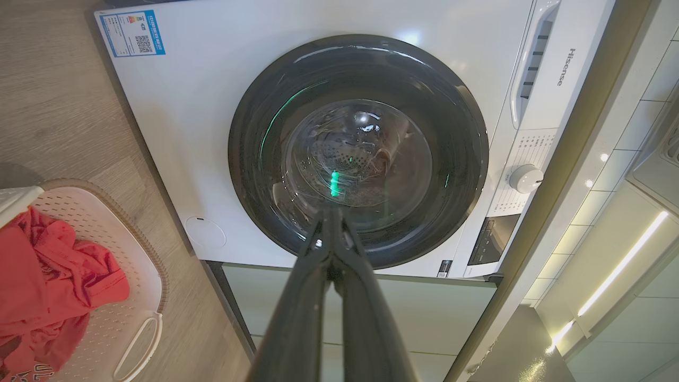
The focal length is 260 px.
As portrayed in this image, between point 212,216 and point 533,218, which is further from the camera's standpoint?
point 212,216

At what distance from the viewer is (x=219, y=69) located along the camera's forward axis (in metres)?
0.441

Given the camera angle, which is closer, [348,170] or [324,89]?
[324,89]

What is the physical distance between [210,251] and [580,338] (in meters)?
1.464

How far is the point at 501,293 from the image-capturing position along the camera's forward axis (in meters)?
0.670

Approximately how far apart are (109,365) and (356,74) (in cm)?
58.0

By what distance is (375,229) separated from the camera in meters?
0.580

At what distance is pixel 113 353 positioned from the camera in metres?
0.380

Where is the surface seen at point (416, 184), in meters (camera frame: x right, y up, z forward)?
(0.155, -0.003, 0.518)

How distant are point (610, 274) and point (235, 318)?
1389 millimetres

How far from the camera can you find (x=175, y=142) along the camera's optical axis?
1.750 ft

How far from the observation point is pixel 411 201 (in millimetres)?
539

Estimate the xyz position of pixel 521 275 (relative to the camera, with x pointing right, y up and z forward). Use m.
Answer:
(0.428, -0.216, 0.594)

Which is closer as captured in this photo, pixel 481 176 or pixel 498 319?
pixel 481 176

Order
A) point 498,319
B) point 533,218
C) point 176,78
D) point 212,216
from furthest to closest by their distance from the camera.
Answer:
point 498,319 → point 212,216 → point 533,218 → point 176,78

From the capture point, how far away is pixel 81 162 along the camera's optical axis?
442mm

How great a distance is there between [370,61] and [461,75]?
0.144 metres

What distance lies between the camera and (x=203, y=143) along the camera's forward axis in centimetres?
52.4

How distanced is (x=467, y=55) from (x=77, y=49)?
647mm

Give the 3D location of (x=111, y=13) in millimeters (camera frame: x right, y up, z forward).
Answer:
(-384, 288, 416)

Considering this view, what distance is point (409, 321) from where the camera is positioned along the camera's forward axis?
797 mm

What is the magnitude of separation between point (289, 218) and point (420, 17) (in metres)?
0.433

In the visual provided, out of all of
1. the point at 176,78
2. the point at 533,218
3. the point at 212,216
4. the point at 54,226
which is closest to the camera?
the point at 54,226
